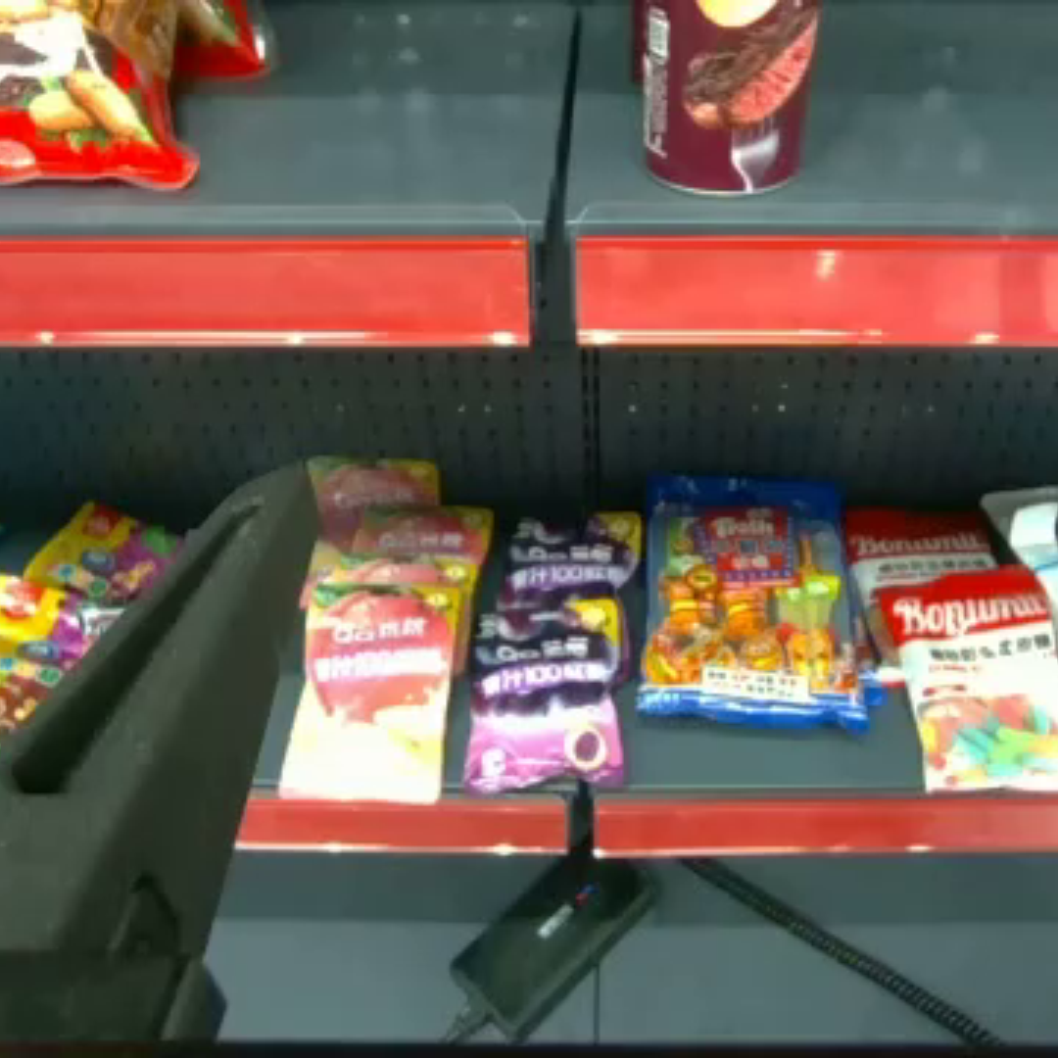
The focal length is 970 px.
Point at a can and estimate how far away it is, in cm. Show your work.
Position in the image: (724, 45)
Edges: (645, 96), (806, 96)
Span in the image = 806 - 645 = 161 px
Real span ≈ 6.2 cm
Depth = focal length × real span / span in the image = 970 × 6.2 / 161 = 37.4 cm
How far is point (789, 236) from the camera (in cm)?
35.7
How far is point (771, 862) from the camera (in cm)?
101.7
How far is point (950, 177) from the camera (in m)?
0.389
